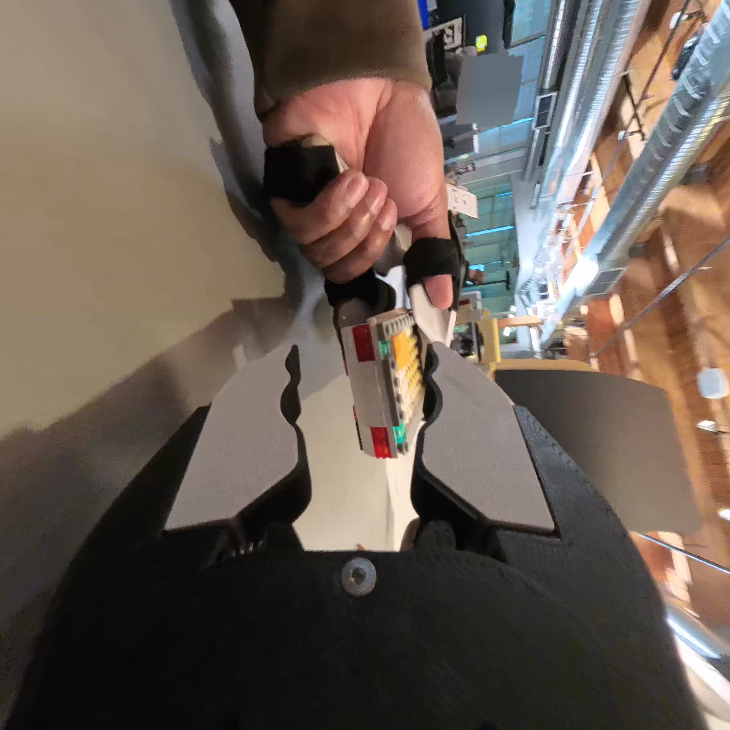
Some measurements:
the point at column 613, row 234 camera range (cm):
342.6
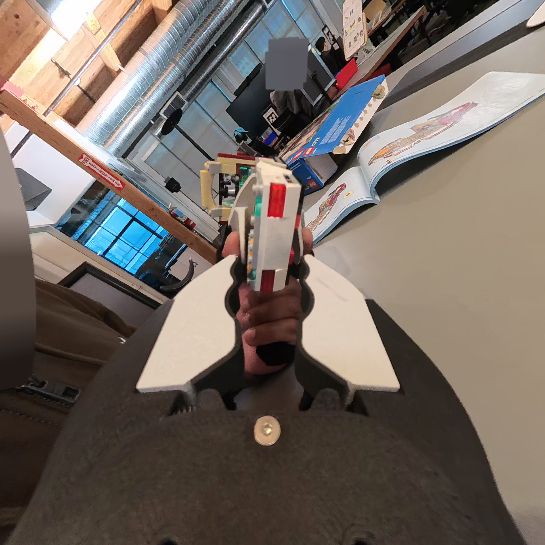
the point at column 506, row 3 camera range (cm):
37.3
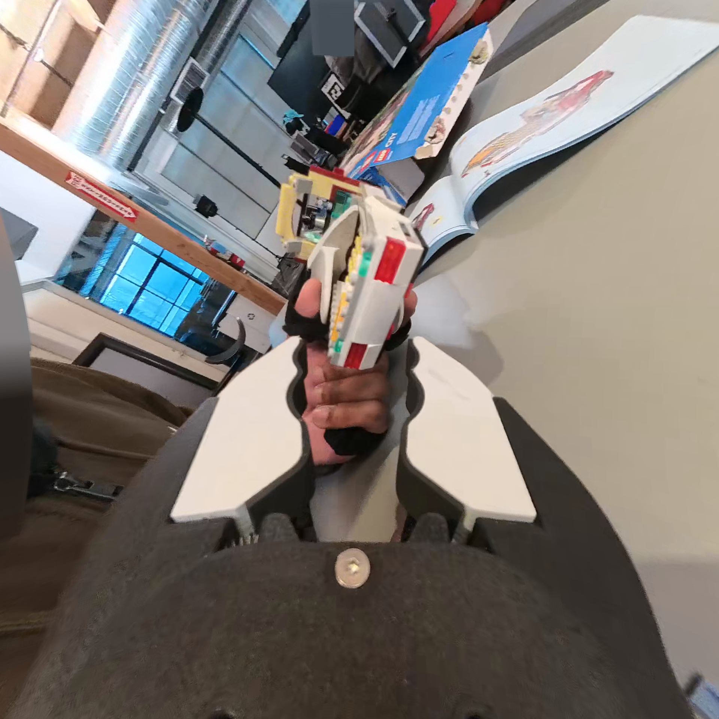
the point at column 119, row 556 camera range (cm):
5.5
